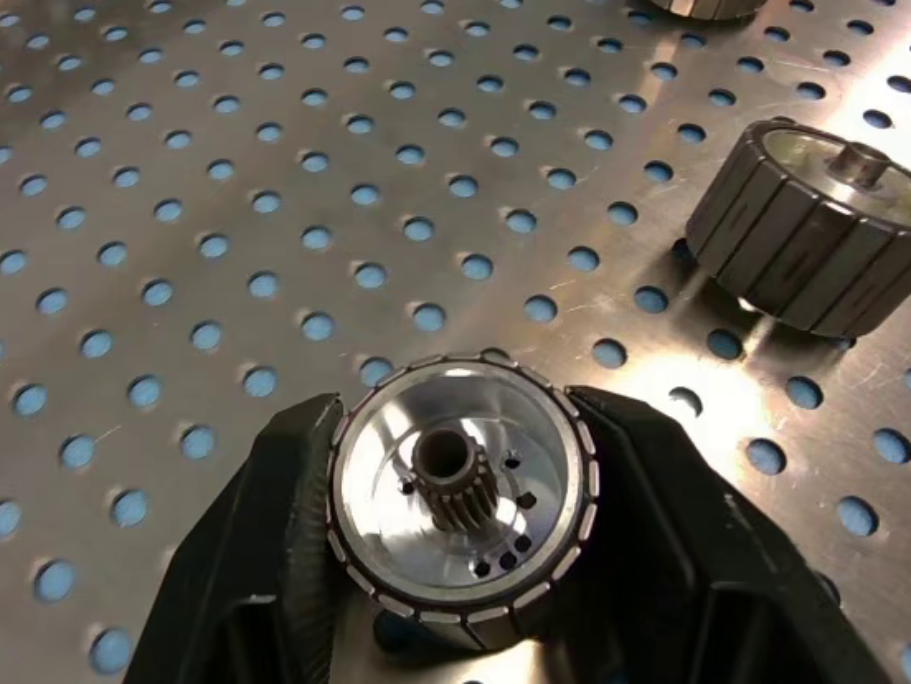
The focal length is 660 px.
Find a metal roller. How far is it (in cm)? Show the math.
Pixel: (804, 225)
Endpoints: (766, 312), (867, 147)
Span in pixels = sqrt((867 - 766)**2 + (312 - 147)**2) = 193 px
Actual span ~ 3.1 cm
Depth = focal length * actual span / span in pixels = 660 * 3.1 / 193 = 10.6 cm
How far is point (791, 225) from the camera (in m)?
0.107
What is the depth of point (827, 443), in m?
0.112
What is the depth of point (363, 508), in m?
0.092
